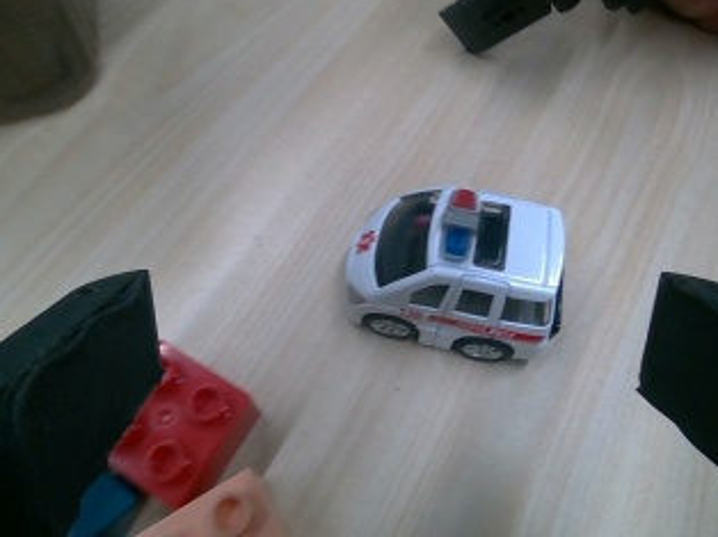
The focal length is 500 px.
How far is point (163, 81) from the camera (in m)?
0.213
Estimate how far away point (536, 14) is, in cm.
20.0
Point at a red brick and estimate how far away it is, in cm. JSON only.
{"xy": [190, 426], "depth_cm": 12.6}
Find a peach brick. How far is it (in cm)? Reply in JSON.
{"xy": [225, 515], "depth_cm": 11.5}
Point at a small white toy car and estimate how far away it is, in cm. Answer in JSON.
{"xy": [458, 273], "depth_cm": 12.7}
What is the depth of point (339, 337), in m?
0.158
